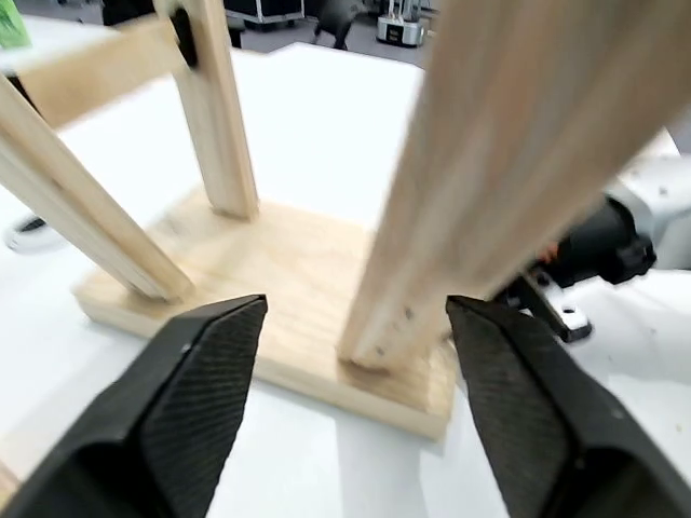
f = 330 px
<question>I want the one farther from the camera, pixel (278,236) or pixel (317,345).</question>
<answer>pixel (278,236)</answer>
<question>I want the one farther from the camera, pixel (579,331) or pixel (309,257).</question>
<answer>pixel (309,257)</answer>
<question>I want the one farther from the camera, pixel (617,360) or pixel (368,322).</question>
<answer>pixel (617,360)</answer>
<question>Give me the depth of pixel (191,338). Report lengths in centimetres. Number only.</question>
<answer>6.4</answer>
